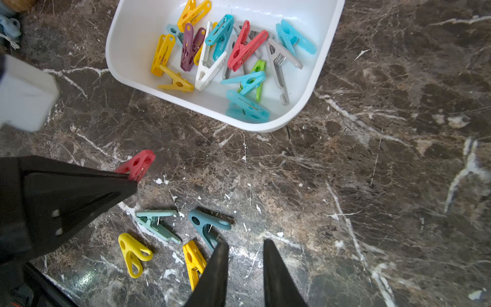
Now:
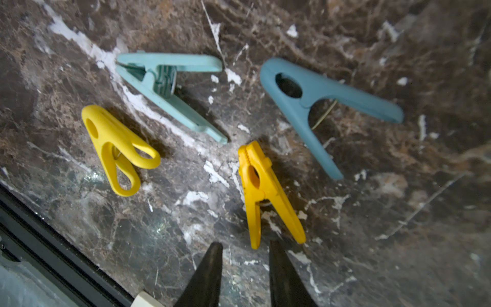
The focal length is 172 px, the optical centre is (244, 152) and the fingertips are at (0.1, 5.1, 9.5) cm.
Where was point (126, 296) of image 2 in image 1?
out of view
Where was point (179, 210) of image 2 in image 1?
[161, 282]
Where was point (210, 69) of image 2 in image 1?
[172, 214]
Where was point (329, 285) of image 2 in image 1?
out of view
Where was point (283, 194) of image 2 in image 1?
[203, 263]
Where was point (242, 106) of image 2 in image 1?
[185, 226]
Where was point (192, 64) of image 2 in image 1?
[164, 215]
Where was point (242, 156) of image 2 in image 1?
[184, 248]
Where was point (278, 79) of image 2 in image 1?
[193, 218]
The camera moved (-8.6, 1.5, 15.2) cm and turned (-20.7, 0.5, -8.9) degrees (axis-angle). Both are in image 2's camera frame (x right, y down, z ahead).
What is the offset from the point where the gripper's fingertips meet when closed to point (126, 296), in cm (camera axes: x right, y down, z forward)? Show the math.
In image 1: out of view, so can't triangulate
Depth by eye ~ 15.5 cm
Right of the camera ~ -10.6 cm
Down from the camera ~ 12.1 cm
From the fingertips = (right, down, depth) - fingertips = (-10.6, 12.1, 15.5) - (0.1, 5.1, 9.5) = (-10.7, 7.0, 6.0) cm
Between the fingers? no
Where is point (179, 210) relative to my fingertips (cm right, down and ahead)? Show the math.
In image 1: (161, 282)
Lens distortion: small, but non-square pixels can throw off triangulation
Depth by eye ~ 11.9 cm
Right of the camera ~ -4.5 cm
Down from the camera ~ 3.7 cm
From the fingertips = (right, down, depth) - fingertips = (-4.5, 3.7, 11.9) - (0.1, 5.1, 9.5) = (-4.6, -1.4, 2.4) cm
Between the fingers? no
